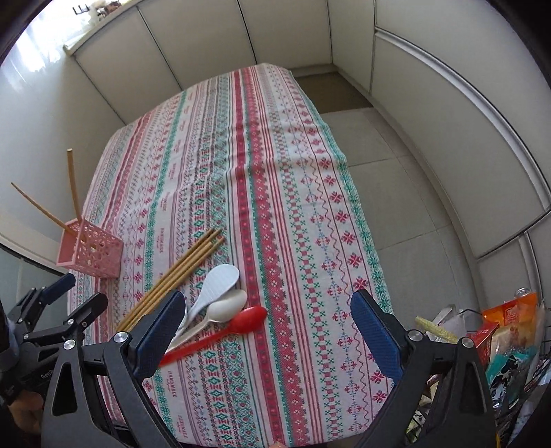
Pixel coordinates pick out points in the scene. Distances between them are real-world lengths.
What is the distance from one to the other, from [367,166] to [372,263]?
1.775ft

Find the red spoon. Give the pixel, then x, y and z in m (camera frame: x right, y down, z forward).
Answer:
[224,331], at (-0.054, 0.119, 0.233)

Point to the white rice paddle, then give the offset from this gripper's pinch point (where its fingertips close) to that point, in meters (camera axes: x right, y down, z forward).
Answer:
[214, 285], offset (-0.068, 0.028, 0.119)

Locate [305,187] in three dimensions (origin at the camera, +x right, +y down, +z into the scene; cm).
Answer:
(4.9, -6.3, 28.4)

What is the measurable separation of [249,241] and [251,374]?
168mm

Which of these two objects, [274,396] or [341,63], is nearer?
[274,396]

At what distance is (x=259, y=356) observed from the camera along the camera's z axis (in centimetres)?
21.5

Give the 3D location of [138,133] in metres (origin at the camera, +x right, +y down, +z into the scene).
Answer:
(-0.363, -0.276, 0.459)

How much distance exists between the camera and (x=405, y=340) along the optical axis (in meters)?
0.06

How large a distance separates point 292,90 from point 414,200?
19.96 inches

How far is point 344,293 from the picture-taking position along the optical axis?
0.22 metres

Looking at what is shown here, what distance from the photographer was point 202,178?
0.33 m

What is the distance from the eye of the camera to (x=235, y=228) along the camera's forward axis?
11.14 inches

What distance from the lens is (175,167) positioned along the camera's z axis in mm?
365

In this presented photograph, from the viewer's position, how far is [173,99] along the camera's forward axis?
493mm

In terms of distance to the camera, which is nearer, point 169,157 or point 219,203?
point 219,203

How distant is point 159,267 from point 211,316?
0.12 meters

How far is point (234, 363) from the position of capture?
217 millimetres

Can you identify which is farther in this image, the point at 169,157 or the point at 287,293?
the point at 169,157
